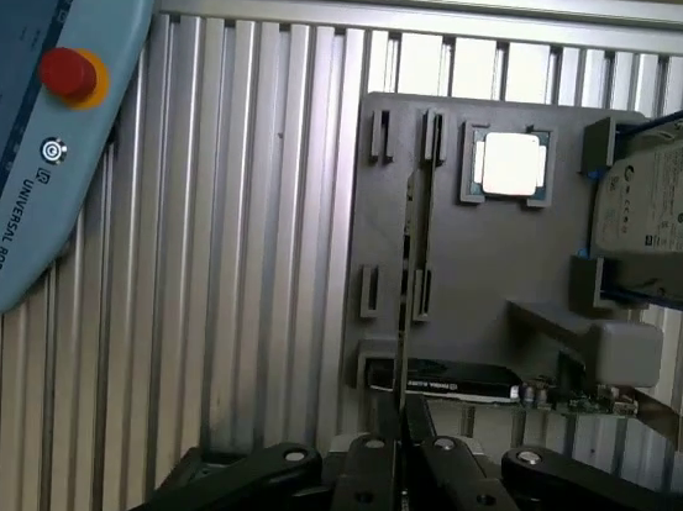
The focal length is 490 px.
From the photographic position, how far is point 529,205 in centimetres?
33.6

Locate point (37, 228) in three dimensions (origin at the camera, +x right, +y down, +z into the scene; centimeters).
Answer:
(-20.1, -1.7, 32.6)

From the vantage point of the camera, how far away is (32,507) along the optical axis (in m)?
0.370

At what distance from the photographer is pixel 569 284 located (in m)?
0.348

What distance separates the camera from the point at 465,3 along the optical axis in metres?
0.349

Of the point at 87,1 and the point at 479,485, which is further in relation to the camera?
the point at 87,1

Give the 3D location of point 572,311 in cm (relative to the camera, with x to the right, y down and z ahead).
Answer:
(17.0, 4.1, 35.0)

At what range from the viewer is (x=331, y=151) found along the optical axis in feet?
1.178

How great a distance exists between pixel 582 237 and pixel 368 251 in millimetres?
156

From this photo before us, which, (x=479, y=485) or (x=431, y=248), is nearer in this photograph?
(x=479, y=485)

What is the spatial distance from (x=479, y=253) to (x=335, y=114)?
0.480ft

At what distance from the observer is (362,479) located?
0.300 feet

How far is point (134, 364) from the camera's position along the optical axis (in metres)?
0.364

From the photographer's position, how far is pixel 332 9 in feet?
1.159

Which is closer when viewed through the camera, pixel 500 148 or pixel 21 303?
pixel 500 148

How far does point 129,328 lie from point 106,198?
0.098 metres

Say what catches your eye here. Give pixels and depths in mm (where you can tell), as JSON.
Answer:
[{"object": "grey holder tray", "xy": [482, 274], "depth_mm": 350}, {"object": "ram", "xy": [414, 274]}, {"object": "hard drive", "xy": [674, 212], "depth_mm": 255}]

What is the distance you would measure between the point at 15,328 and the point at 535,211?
1.291ft
